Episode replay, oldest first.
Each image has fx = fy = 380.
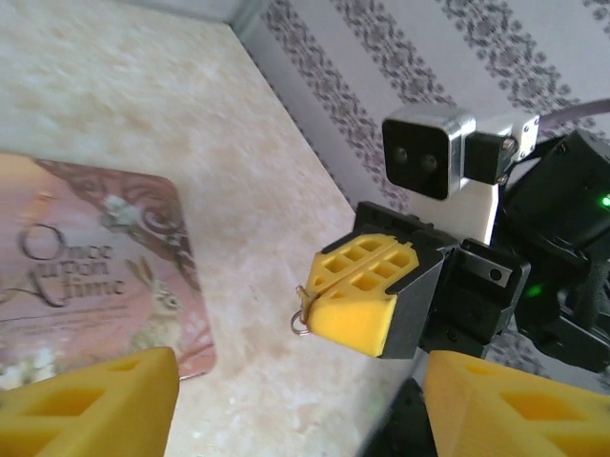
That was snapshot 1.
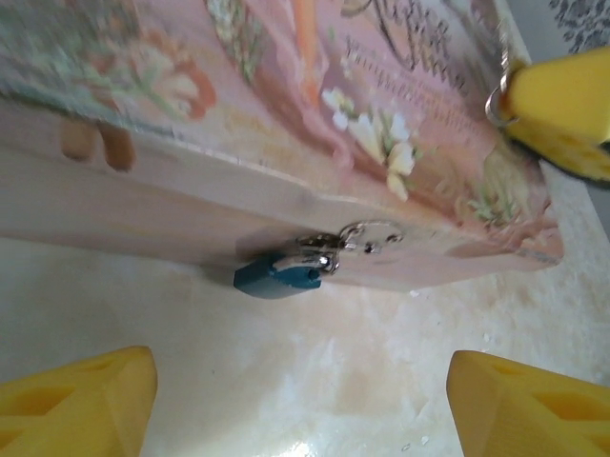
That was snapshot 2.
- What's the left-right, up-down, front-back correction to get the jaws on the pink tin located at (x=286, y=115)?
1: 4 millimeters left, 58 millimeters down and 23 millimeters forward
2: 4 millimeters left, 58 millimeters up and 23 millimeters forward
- 2
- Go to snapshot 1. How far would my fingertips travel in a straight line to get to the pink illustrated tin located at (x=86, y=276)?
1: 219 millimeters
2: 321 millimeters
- 1
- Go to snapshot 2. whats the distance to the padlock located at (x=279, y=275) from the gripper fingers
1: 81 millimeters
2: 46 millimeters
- 2
